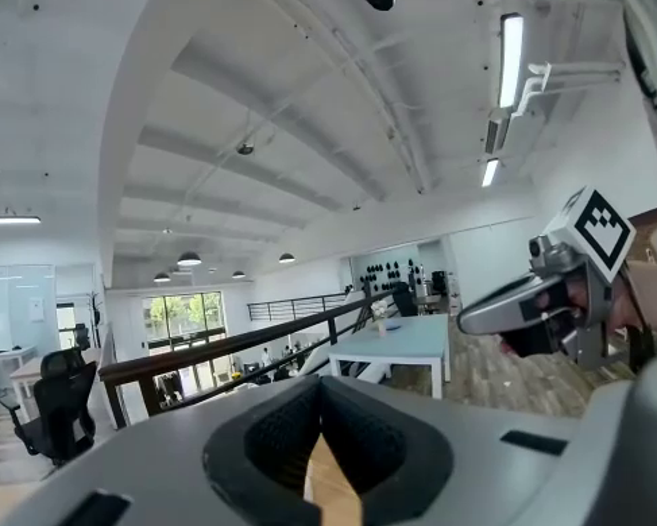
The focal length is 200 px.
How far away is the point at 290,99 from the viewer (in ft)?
7.485

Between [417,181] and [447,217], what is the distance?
4.678 ft

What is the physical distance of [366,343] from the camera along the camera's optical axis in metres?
1.587

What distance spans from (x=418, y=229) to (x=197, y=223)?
633.8 cm

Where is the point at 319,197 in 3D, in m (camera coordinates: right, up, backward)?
(-0.257, 1.854, -5.627)

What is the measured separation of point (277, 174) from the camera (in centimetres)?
428.2

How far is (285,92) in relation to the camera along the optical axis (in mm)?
2230

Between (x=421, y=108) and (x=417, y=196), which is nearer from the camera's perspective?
(x=421, y=108)

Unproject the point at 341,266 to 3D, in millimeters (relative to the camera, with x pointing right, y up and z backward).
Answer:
(433, -107, -6500)

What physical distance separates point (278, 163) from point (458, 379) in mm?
4650

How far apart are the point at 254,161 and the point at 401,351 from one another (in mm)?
4033

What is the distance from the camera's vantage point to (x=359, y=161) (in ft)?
13.568

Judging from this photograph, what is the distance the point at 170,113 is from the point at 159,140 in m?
0.563

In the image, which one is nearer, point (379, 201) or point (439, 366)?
point (439, 366)

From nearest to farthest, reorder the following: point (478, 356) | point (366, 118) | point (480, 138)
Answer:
point (478, 356), point (366, 118), point (480, 138)

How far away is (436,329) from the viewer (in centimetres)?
158.8

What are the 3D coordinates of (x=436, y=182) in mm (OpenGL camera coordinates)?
(3006, 2251, -5183)

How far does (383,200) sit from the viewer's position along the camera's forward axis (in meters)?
6.020

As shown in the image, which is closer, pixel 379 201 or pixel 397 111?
pixel 397 111

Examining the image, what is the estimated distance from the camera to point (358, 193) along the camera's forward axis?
580.1 centimetres

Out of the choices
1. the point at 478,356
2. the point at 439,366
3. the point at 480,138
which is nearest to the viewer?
the point at 439,366

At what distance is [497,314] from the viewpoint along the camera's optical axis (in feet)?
0.528

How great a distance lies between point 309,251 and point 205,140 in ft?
15.589
